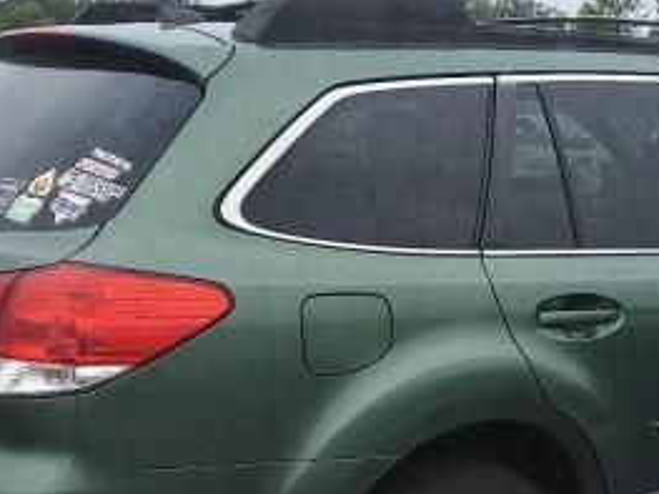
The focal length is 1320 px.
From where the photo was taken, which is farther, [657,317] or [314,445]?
[657,317]

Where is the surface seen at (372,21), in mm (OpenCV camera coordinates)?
(104, -524, 3175)

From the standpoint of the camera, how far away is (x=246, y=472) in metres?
2.68

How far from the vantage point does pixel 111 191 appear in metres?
2.82

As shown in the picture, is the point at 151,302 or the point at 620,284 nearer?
the point at 151,302

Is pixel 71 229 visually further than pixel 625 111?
No

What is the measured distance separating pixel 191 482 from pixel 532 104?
131 centimetres

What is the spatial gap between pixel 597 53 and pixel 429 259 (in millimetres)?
905

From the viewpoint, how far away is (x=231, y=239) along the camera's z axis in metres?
2.76

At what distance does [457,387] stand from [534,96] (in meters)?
0.84

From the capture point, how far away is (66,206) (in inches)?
112

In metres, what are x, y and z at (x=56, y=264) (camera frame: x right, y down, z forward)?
(-0.52, 0.04, 2.67)

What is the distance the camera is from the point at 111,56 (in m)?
3.14

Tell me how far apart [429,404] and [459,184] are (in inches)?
22.5

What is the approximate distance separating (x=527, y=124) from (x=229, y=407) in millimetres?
1118

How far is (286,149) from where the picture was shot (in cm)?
291

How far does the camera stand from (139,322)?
8.60 ft

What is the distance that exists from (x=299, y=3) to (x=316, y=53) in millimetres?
131

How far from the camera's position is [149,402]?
260 cm

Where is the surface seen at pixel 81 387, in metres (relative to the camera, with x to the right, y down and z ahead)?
(-0.47, 0.27, 2.58)

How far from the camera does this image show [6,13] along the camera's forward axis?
76.8 metres
